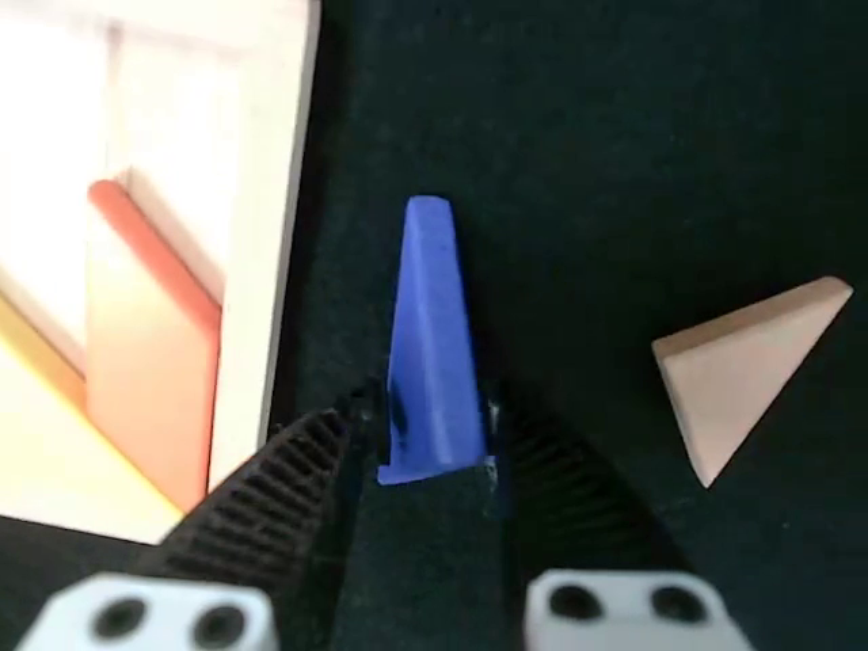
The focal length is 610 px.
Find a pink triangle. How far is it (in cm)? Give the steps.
Location: (753, 368)
Endpoints: (696, 325), (781, 389)
Apparent span = √((781 - 696)² + (389 - 325)²) = 106 px
True span ≈ 2.0 cm
Distance = focal length · true span / apparent span = 610 · 2.0 / 106 = 11.5 cm
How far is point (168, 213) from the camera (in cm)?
11.5
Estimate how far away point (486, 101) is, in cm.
10.7
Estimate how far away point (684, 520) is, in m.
0.144
